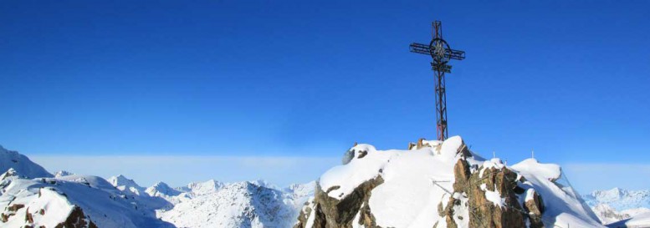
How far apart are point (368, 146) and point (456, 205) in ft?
56.6

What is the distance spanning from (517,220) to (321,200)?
19.3m

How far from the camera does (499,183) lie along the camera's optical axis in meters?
35.1

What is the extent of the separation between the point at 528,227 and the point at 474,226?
475 cm

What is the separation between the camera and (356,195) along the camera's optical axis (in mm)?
44094

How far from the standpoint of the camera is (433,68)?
55969 millimetres

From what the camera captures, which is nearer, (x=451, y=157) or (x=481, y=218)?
(x=481, y=218)

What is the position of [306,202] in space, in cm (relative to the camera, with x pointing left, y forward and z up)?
(216, 4934, -1042)

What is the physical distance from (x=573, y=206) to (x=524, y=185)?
6.33 m

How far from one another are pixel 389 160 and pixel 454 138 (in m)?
7.52

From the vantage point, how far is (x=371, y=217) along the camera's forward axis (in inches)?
1610

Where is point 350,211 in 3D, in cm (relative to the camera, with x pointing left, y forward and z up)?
(-270, 4375, -1020)

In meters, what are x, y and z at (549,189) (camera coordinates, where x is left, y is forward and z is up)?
(-22.25, 41.66, -7.47)

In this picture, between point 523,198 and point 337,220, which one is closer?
point 523,198

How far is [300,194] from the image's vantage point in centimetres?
7088

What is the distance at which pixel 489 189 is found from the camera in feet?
116

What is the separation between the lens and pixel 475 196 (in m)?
35.8

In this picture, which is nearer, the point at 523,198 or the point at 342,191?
the point at 523,198

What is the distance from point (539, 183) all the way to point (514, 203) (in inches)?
355

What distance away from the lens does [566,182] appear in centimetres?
4497

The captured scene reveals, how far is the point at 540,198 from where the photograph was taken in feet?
124
